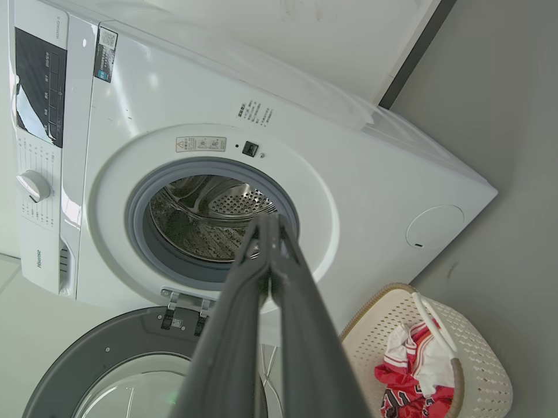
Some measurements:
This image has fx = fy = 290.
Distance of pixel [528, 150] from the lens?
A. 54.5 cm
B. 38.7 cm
A. 54.5 cm
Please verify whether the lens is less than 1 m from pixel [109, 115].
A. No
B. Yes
B. Yes
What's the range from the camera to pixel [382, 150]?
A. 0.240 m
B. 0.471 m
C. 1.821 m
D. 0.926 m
B. 0.471 m
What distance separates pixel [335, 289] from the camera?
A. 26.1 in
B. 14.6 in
A. 26.1 in
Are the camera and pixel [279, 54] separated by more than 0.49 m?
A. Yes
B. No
A. Yes
